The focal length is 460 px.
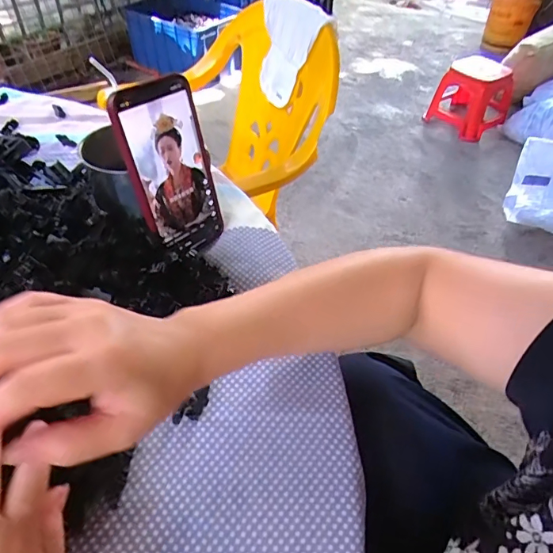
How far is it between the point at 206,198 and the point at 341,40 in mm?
1588

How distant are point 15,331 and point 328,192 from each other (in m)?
1.466

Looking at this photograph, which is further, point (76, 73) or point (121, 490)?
point (76, 73)

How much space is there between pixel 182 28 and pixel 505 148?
1557mm

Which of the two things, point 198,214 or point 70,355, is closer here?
point 70,355

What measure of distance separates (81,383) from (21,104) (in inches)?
21.48

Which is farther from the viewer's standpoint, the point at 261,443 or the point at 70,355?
the point at 261,443

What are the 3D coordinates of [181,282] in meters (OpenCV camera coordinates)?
(-0.082, 0.005, 0.390)

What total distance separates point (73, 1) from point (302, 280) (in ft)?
6.164

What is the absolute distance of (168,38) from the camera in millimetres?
1572

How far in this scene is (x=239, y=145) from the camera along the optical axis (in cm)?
106.0

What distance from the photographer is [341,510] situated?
302mm

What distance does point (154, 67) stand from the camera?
1754mm

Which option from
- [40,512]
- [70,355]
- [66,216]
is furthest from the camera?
[66,216]

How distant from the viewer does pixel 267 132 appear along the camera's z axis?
99.1 cm

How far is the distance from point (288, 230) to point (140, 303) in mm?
1126

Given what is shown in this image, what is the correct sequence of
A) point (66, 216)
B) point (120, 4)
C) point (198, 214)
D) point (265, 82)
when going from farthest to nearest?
point (120, 4)
point (265, 82)
point (198, 214)
point (66, 216)

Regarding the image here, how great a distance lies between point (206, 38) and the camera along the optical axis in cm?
155.6

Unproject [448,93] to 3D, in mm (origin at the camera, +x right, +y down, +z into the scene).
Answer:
(710, -756, 1876)

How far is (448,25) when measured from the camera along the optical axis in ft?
7.157

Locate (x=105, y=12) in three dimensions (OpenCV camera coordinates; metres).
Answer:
(-0.634, -0.981, 1.690)

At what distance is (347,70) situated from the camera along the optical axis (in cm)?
186.9

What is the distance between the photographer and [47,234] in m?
0.379
